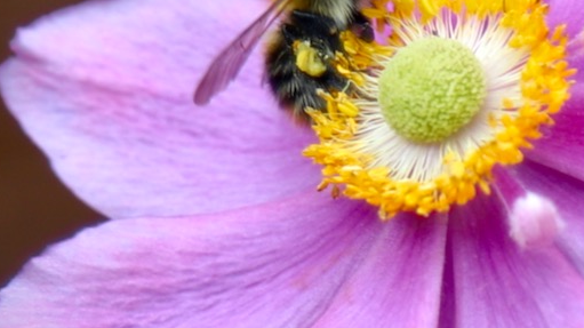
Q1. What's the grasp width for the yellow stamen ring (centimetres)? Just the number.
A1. 2.0

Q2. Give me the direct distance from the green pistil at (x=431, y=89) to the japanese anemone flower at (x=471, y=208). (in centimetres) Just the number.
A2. 0.9

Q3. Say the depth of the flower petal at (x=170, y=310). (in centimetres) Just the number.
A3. 13.6

